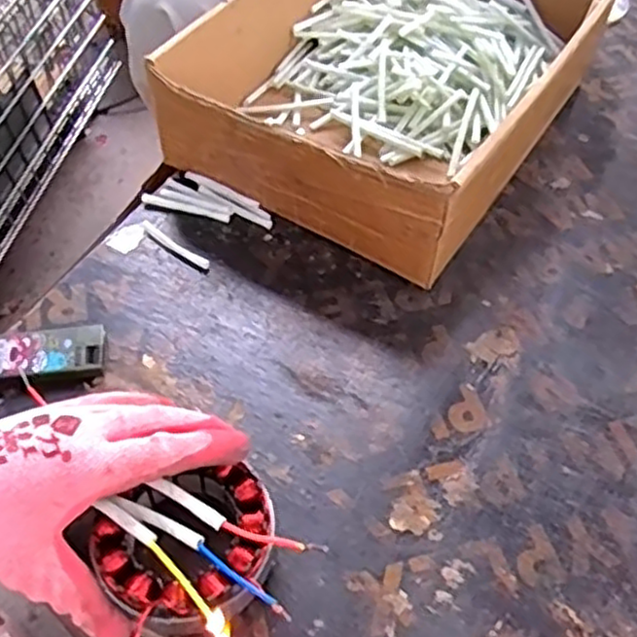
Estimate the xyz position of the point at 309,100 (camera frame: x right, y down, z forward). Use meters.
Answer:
(-0.007, -0.181, 0.599)

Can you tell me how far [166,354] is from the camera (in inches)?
17.97

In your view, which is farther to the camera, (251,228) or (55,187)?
(55,187)

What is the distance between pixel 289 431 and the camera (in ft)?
1.400

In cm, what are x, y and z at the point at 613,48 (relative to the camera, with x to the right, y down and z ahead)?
(28.1, -25.8, 69.1)

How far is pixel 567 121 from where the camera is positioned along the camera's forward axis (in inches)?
24.35

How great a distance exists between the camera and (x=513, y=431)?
43.3 cm

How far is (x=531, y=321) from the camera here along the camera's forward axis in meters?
0.484

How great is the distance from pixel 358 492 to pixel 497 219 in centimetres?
24.2

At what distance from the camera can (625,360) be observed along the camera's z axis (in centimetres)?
46.9

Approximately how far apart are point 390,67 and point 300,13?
10.1cm

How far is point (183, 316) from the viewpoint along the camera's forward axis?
0.474 metres

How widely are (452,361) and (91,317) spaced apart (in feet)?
0.763

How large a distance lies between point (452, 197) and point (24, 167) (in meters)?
0.922

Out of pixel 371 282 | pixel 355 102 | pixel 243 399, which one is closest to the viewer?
pixel 243 399

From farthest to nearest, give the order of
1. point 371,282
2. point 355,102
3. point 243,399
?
1. point 355,102
2. point 371,282
3. point 243,399

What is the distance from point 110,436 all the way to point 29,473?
0.128ft

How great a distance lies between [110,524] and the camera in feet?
1.153

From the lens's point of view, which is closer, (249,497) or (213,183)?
(249,497)

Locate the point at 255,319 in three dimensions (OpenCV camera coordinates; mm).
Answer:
(-42, 0, 476)

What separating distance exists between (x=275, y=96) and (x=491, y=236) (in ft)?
0.745

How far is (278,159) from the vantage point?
1.593 ft

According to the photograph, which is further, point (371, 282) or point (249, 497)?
point (371, 282)
